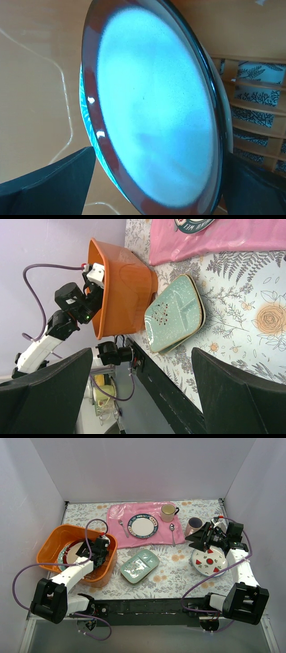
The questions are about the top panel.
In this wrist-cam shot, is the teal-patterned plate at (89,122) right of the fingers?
no
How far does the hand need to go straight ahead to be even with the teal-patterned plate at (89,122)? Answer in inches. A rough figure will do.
Around 3 in to go.
